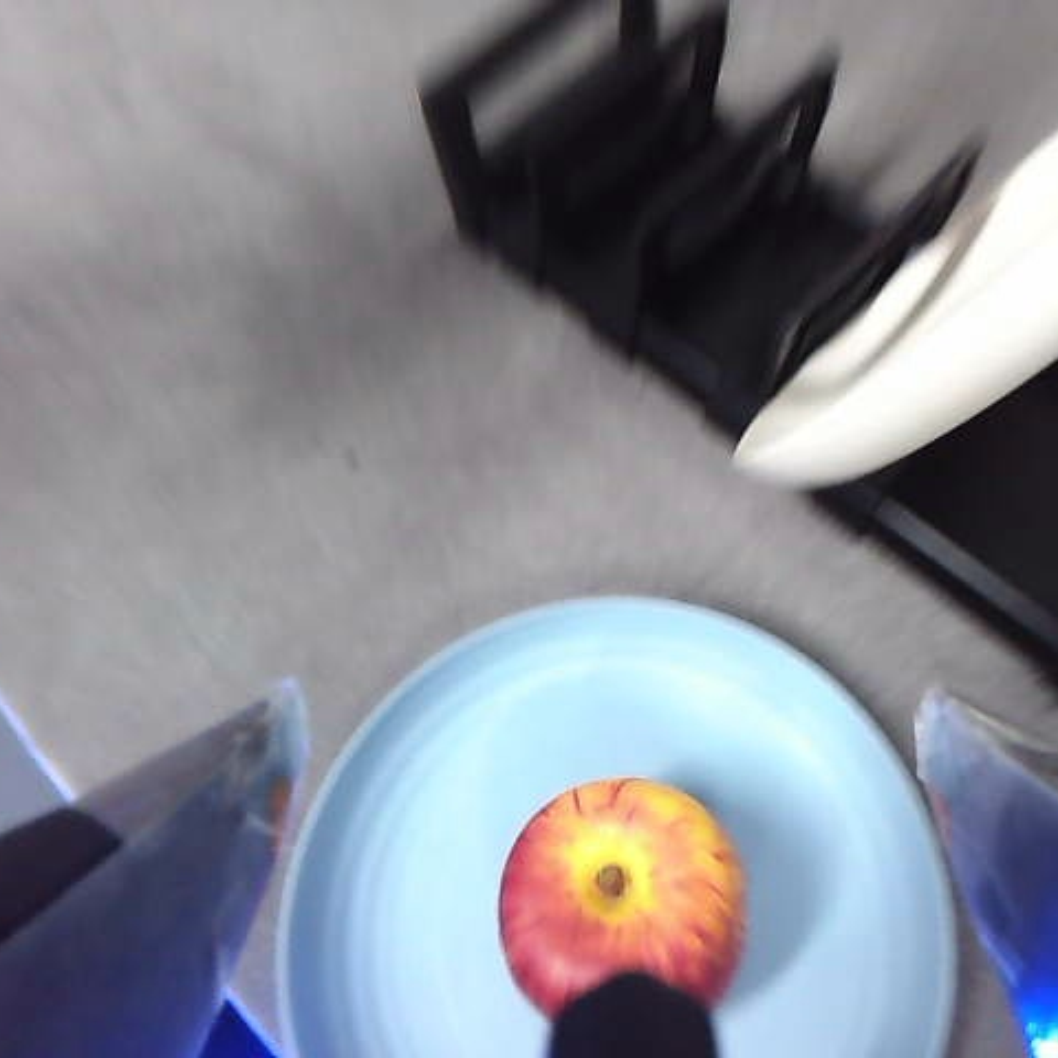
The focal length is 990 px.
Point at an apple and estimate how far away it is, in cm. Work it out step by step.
Pixel: (622, 876)
Edge pixels: (613, 779), (626, 970)
Apparent size = √((626 - 613)² + (970 - 779)²) = 191 px
True size ≈ 4.8 cm
Depth = focal length · true size / apparent size = 990 · 4.8 / 191 = 24.9 cm
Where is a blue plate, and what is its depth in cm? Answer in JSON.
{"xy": [563, 695], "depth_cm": 34.4}
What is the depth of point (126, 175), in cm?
47.2
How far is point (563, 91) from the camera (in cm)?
38.1
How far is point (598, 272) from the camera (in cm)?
40.0
